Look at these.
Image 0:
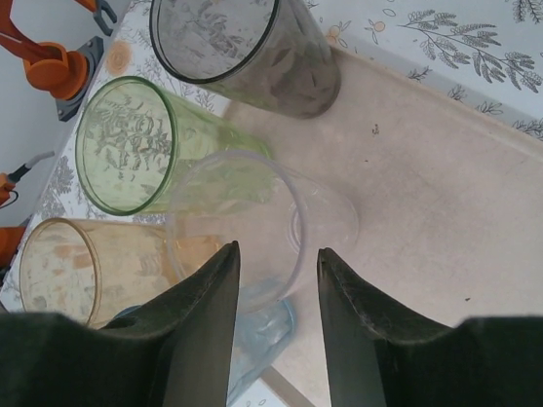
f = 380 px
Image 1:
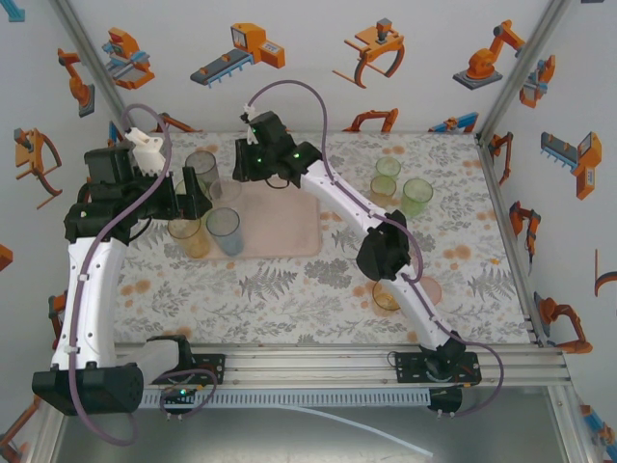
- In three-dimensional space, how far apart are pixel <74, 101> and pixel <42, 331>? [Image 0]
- about 57.7 centimetres
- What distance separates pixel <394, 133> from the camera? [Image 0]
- about 29.1 centimetres
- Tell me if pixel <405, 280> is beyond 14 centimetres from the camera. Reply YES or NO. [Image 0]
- YES
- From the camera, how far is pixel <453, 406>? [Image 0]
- about 3.8 centimetres
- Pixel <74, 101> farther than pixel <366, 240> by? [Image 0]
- about 23.3 centimetres
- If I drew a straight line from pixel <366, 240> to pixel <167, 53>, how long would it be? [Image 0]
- about 19.4 centimetres
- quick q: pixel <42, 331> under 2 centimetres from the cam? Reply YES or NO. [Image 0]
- NO
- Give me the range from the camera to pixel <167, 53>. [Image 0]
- about 22.0 centimetres
